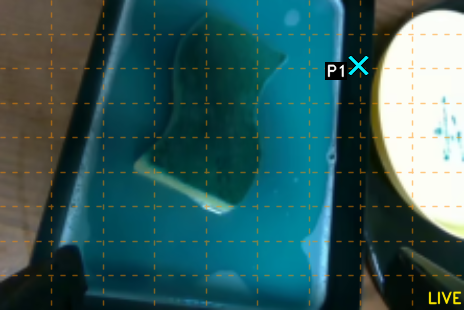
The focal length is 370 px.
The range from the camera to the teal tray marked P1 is two hundred eighty-two millimetres.
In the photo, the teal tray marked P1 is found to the right of the gripper.
